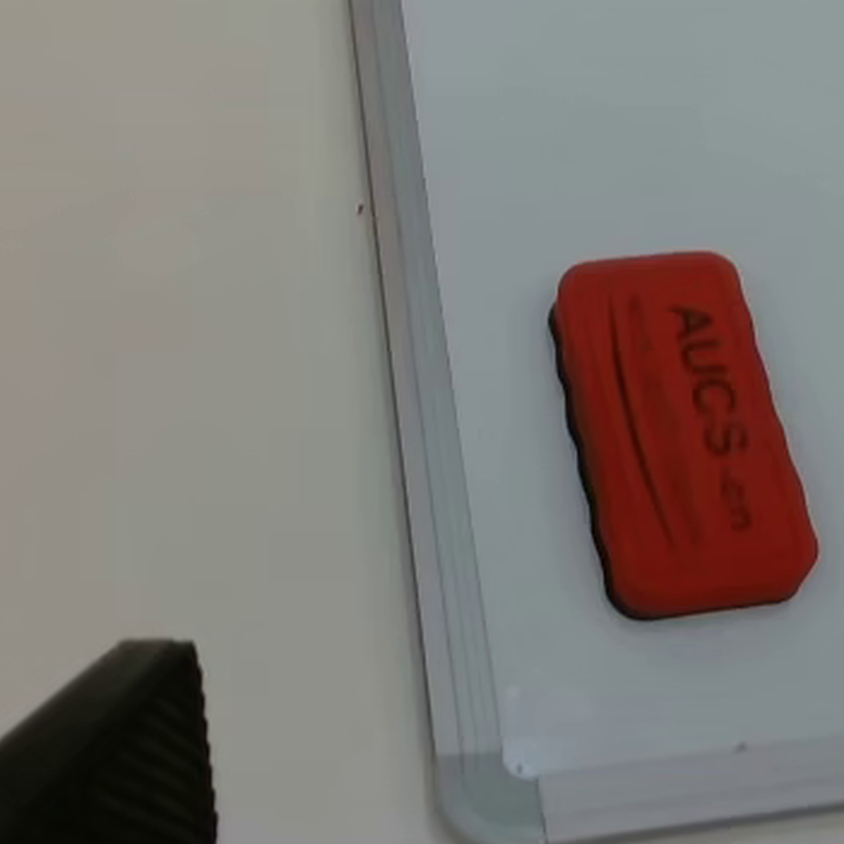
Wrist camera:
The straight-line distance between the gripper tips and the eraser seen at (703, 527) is 27cm.
